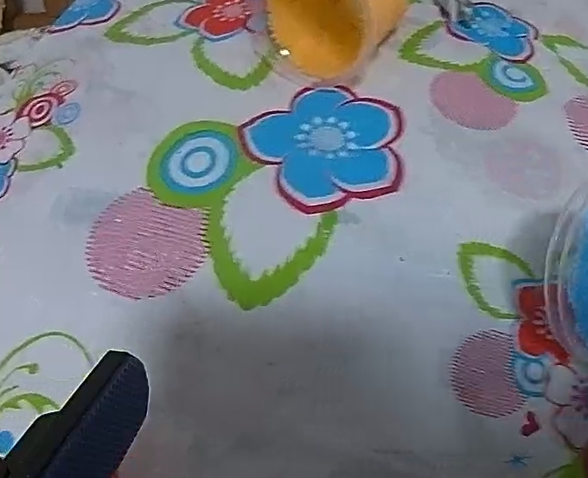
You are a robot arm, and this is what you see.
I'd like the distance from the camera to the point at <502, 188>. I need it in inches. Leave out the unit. 9.8
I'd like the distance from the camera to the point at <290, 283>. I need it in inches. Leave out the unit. 8.6
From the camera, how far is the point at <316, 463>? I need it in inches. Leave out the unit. 6.8
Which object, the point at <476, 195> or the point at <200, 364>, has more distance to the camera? point at <476, 195>
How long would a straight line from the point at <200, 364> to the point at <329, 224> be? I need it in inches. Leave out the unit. 3.4
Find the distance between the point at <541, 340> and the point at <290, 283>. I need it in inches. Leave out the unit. 4.2
